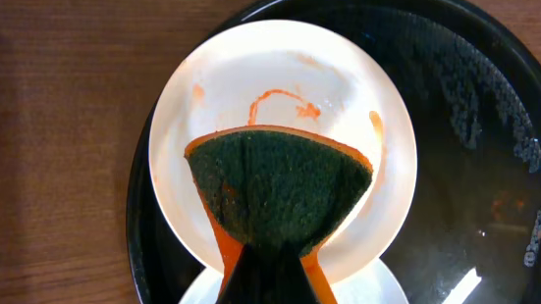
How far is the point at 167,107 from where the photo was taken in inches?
8.01

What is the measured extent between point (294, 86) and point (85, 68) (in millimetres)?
156

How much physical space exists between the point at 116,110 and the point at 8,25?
9.8cm

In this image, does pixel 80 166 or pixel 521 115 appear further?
pixel 521 115

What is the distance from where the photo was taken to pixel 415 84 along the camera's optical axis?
0.265m

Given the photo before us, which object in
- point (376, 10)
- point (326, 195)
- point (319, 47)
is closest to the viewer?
point (326, 195)

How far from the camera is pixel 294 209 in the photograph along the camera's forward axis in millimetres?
91

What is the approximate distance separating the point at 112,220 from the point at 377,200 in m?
0.199

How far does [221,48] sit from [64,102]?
0.125 meters

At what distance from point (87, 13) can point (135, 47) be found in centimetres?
4.3

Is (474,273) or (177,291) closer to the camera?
(177,291)

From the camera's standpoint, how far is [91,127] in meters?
0.237

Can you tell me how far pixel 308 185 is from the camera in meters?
0.092

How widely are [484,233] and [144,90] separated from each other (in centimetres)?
30.6

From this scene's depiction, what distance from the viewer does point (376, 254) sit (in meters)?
0.216

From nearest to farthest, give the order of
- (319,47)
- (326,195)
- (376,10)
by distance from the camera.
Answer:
(326,195) < (319,47) < (376,10)

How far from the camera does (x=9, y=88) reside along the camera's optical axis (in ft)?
0.753

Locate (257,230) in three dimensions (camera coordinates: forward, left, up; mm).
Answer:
(90, 4, -22)

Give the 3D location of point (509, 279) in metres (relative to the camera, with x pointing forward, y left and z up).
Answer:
(0.276, -0.208, -0.112)

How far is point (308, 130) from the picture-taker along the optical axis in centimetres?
23.8

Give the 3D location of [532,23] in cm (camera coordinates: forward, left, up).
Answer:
(28.3, -23.8, 11.7)

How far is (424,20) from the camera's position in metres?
0.262

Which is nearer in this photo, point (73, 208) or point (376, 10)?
point (73, 208)
